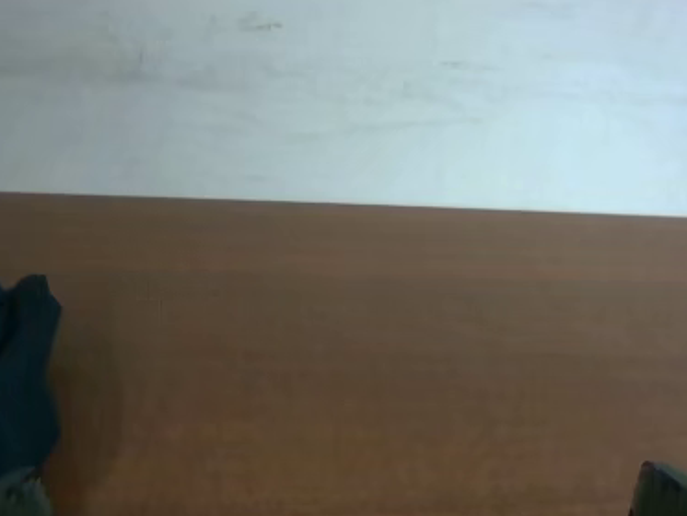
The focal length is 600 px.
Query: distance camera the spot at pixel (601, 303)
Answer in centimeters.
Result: 48.4 centimeters.
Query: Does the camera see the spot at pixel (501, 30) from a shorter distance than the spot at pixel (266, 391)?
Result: No.
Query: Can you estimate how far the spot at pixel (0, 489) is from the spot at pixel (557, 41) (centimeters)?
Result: 59.1 centimeters.
